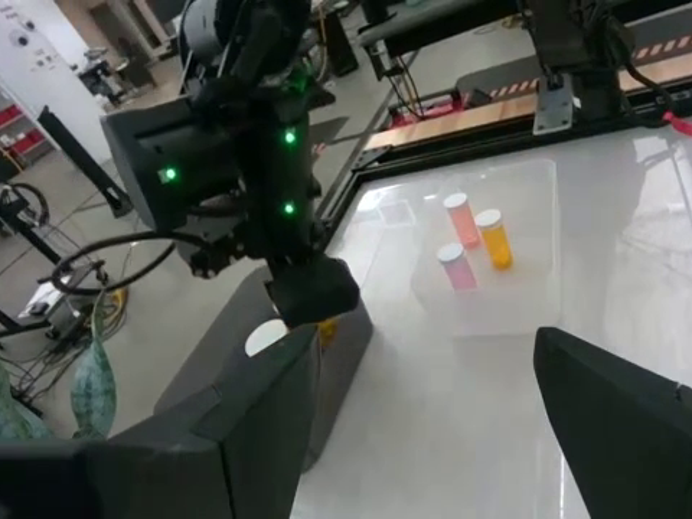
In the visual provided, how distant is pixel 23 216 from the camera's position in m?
3.464

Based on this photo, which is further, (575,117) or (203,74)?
(575,117)

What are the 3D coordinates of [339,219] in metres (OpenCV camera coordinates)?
(-0.008, -0.059, 0.703)

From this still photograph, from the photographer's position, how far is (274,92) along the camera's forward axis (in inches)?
12.01

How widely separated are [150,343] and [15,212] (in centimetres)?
148.9

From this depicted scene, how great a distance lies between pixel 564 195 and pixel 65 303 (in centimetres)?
312.4

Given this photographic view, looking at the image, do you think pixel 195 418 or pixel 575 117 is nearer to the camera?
pixel 195 418

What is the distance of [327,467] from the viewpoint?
0.394 metres

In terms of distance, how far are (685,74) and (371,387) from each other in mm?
564

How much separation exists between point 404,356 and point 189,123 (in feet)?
0.912

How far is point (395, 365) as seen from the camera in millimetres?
445

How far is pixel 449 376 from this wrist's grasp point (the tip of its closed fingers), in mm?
318

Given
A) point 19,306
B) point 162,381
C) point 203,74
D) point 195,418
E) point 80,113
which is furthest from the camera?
point 80,113

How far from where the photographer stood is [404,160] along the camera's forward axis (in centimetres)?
73.3

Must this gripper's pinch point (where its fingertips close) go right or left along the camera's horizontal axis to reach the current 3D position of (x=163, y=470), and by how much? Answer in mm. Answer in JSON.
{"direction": "left", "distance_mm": 38}

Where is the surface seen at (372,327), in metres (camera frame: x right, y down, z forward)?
(0.029, 0.073, 0.497)

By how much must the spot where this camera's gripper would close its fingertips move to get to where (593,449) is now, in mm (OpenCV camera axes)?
(24, 14, -30)

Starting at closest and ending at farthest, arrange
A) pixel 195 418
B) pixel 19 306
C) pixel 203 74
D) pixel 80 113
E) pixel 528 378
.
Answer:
1. pixel 195 418
2. pixel 203 74
3. pixel 528 378
4. pixel 19 306
5. pixel 80 113

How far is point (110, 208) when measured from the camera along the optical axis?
4112mm

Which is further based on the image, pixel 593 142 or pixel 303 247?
pixel 593 142

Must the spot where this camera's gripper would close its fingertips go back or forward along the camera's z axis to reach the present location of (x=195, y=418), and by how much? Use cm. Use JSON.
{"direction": "back", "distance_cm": 4.3}

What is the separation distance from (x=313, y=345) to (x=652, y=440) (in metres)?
0.063

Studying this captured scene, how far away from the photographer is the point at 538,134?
1.980 feet

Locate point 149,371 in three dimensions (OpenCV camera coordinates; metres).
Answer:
(-0.901, 0.516, 2.227)

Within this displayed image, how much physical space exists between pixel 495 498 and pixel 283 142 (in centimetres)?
28.5

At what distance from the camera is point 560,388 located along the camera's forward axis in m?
0.090

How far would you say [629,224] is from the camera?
438 millimetres
